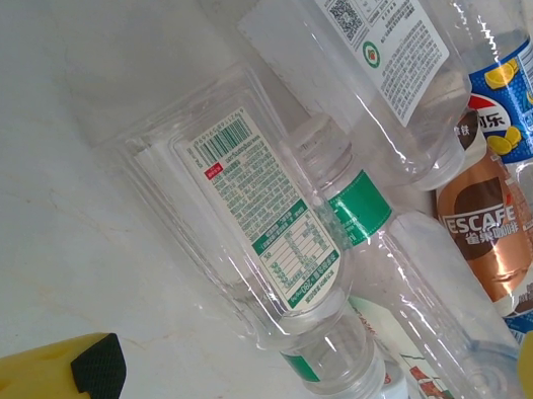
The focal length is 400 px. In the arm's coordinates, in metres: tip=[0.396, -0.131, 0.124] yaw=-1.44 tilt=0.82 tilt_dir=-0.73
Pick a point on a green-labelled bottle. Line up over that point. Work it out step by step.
Green-labelled bottle: pixel (361, 209)
Spot straight below the gripper: (168, 293)
Gap right in the image ≈ 0.072 m
Gap up in the image ≈ 0.037 m
Image right, in the arm's axes = (cos(yaw), sin(yaw)) = (cos(-1.44), sin(-1.44)) = (0.130, -0.991)
Image up, in the arm's axes = (-sin(yaw), cos(yaw)) = (0.991, 0.130)
Move = gap right × image right + gap up × image up = 0.072 × (0.130, -0.991) + 0.037 × (0.991, 0.130) = (0.046, -0.067) m
Target = tip + move = (0.396, -0.131) + (0.046, -0.067) = (0.442, -0.198) m
Distance to move = √(0.046² + (-0.067)²) = 0.081 m
Lined up before moving (within 0.02 m)? 0.081 ≥ 0.02, so no
